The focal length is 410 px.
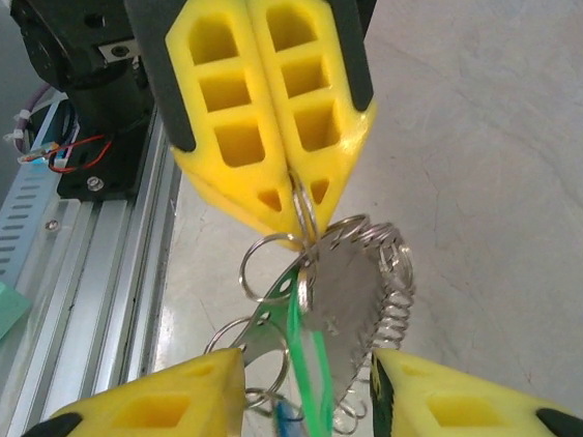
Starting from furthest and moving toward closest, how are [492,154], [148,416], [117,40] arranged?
[492,154] > [117,40] > [148,416]

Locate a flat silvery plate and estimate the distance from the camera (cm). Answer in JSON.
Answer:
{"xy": [340, 283], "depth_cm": 10.4}

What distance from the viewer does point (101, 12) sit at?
0.365ft

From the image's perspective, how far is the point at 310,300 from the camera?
96 mm

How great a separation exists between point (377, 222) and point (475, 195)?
96mm

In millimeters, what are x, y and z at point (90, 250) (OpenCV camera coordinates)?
(-165, 26, 337)

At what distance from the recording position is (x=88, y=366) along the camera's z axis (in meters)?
0.282

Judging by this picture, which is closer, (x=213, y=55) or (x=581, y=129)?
(x=213, y=55)

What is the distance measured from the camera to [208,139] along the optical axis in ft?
0.301

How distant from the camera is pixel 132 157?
0.380 meters

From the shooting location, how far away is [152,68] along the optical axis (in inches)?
3.57

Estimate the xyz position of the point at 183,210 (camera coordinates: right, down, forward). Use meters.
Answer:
(-0.093, -0.007, 0.355)

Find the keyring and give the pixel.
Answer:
(268, 252)

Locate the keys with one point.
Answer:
(391, 293)

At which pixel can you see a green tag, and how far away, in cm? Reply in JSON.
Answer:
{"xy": [309, 366], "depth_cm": 9.3}

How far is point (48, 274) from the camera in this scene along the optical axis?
32.2 centimetres

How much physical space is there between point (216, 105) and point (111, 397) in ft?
0.211

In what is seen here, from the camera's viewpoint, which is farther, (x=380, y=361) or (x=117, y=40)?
(x=117, y=40)

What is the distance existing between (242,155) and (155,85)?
0.025 m

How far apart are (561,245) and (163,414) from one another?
352 millimetres

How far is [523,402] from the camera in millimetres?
66
